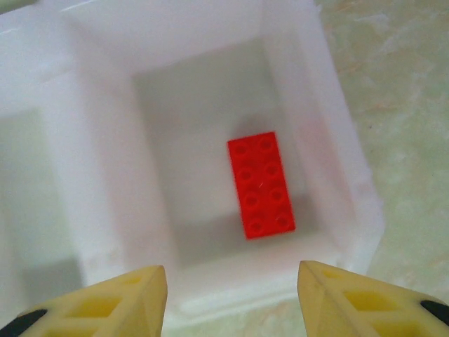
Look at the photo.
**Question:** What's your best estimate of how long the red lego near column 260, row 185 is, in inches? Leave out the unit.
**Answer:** 2.5

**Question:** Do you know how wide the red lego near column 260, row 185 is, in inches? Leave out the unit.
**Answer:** 1.2

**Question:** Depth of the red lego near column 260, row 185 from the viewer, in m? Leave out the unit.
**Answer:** 0.169

